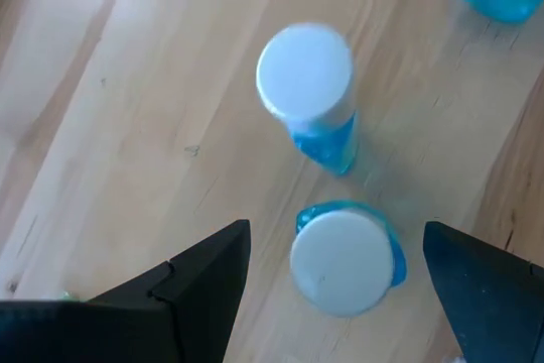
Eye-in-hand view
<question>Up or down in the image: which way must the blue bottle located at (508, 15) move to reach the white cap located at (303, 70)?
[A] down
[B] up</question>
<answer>[A] down</answer>
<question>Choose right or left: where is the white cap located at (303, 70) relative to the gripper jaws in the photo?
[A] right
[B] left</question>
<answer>[B] left</answer>
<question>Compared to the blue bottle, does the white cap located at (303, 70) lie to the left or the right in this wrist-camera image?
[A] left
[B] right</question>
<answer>[A] left</answer>
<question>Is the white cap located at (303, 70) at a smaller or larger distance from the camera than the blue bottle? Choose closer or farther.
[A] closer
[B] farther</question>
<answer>[A] closer</answer>
